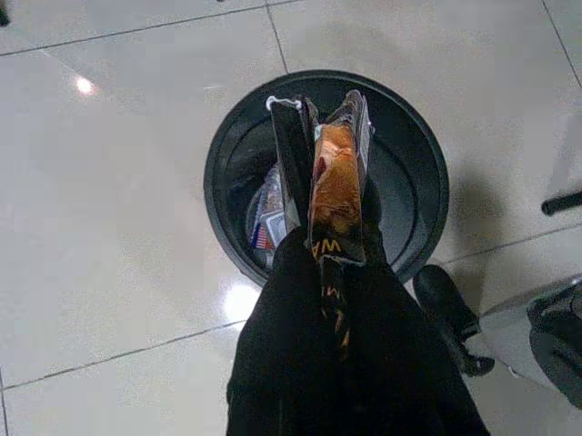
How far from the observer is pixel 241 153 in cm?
44.4

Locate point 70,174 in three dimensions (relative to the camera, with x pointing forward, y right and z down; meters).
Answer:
(0.597, -0.365, -0.071)

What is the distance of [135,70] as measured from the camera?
2.081 ft

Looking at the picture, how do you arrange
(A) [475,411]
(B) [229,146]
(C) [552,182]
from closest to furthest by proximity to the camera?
1. (A) [475,411]
2. (B) [229,146]
3. (C) [552,182]

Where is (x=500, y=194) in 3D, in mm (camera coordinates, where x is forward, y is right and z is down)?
(644, 363, -41)

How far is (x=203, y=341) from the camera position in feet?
1.885

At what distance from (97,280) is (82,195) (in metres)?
0.140

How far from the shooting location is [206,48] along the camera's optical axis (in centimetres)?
65.1

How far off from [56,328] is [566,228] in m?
0.857

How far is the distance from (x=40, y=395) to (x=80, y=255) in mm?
211

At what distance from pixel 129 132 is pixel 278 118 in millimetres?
581

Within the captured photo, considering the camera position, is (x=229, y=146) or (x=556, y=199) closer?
(x=229, y=146)

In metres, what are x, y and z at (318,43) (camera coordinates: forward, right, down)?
(0.669, 0.045, -0.320)

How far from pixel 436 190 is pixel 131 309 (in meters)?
0.476

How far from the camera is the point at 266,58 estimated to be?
2.153ft

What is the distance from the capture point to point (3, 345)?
551 mm

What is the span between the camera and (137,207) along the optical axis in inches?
23.48

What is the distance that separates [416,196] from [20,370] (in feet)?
2.027

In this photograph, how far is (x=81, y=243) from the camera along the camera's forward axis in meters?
0.582

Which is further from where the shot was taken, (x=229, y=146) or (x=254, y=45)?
(x=254, y=45)

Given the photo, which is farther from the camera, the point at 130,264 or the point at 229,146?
the point at 130,264

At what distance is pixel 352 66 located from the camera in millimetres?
667

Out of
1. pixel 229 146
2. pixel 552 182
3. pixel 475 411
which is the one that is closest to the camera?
pixel 475 411
